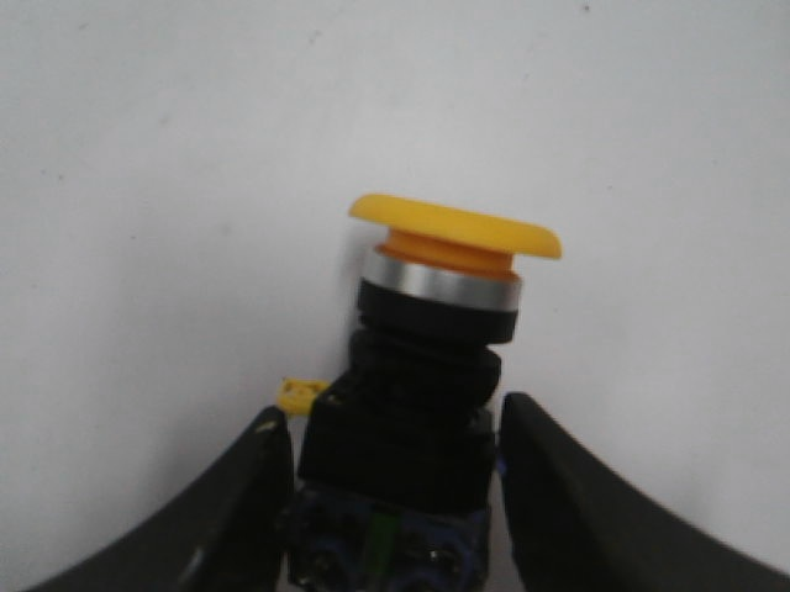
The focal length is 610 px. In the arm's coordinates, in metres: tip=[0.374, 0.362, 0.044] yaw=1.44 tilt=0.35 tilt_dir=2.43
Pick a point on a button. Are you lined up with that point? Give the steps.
Button: pixel (432, 333)
Where the gripper would land: (406, 448)
Offset right in the picture: about 0.002 m
Offset up in the picture: about 0.023 m
Picture right, in the arm's axes = (cos(yaw), sin(yaw)) = (cos(1.44), sin(1.44)) = (0.130, 0.991)
Picture up, in the arm's axes = (-sin(yaw), cos(yaw)) = (-0.991, 0.130)
Move = offset right * picture right + offset up * picture up = 0.002 * (0.130, 0.991) + 0.023 * (-0.991, 0.130) = (-0.023, 0.005) m
Goal = tip + move = (0.374, 0.362) + (-0.023, 0.005) = (0.351, 0.367) m
Distance to move = sqrt((-0.023)^2 + 0.005^2) = 0.024 m
Lined up (within 0.02 m)? 0.024 >= 0.02, so no
